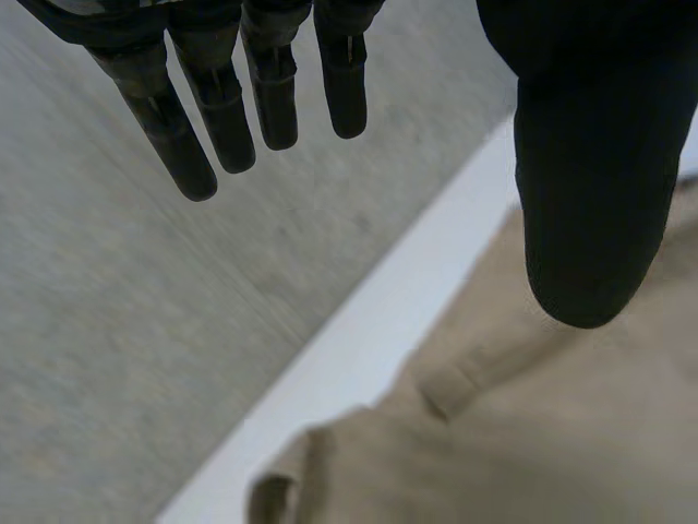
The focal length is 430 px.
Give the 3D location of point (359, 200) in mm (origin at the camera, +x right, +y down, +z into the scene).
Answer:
(15, -108, 713)

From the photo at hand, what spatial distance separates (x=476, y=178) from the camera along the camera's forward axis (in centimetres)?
72.1

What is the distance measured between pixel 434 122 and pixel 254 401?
579mm

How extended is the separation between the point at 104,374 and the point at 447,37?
2.693ft

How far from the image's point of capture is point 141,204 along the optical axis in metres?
0.558

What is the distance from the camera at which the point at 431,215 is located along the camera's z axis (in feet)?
2.400

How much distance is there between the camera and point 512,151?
2.317ft

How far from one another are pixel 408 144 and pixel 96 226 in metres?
0.512

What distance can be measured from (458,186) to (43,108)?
0.615 m

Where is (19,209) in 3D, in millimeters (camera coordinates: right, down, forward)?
(-387, -66, 497)

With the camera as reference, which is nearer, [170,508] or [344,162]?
[170,508]

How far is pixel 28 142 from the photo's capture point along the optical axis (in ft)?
1.657

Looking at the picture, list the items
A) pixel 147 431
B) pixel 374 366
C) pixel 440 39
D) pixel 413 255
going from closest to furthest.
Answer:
pixel 374 366
pixel 147 431
pixel 413 255
pixel 440 39

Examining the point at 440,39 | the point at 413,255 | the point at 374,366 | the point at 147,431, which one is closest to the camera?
the point at 374,366

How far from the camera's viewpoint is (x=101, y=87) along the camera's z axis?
54.5 centimetres

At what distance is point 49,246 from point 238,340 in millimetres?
258

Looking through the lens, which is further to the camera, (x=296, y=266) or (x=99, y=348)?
(x=296, y=266)

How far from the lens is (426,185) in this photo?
2.564 feet

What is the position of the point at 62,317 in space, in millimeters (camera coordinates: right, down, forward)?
(-345, 62, 510)

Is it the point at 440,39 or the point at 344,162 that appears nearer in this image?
the point at 344,162

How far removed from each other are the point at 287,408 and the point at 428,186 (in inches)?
18.20

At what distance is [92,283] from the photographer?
52.6 cm

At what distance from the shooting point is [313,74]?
68.7 cm
